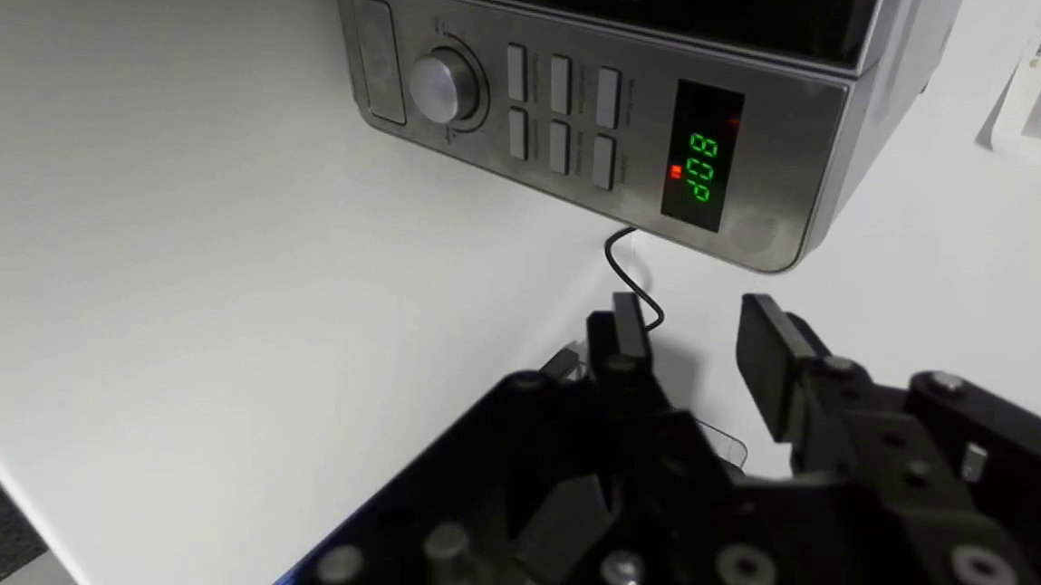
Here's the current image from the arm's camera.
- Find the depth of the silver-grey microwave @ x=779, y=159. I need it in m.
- 0.213 m
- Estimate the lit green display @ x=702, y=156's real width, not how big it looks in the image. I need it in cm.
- 2.3 cm
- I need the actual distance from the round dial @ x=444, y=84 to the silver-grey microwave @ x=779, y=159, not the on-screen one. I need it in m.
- 0.141 m
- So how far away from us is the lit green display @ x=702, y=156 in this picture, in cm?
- 23.1 cm
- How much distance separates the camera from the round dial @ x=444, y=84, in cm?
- 27.5 cm
